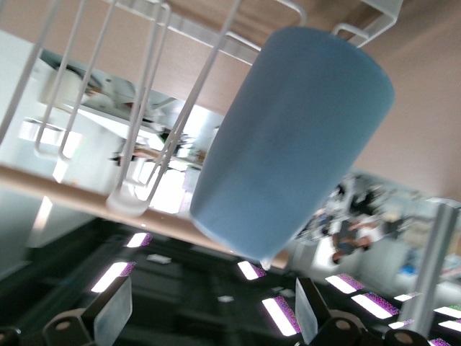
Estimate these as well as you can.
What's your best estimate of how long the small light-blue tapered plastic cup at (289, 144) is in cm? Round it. about 11 cm
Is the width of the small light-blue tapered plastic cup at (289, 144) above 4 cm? yes
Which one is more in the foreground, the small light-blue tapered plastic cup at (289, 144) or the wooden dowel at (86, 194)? the small light-blue tapered plastic cup
